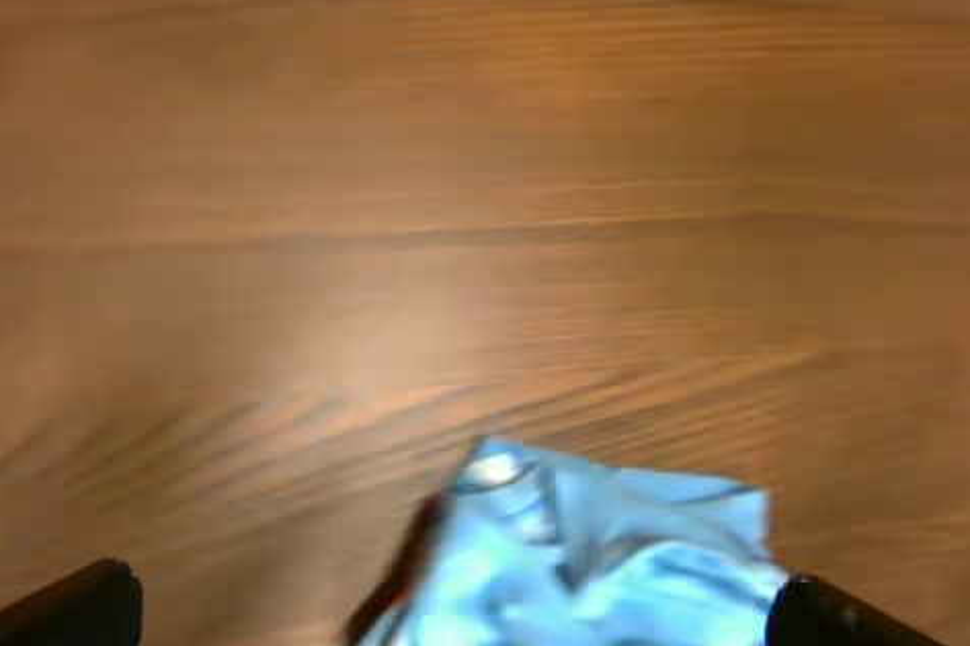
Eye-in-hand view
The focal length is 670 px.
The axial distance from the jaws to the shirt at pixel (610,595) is 19.2 centimeters.
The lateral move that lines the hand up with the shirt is 8.0 centimeters right.
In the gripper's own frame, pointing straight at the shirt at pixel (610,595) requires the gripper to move down.
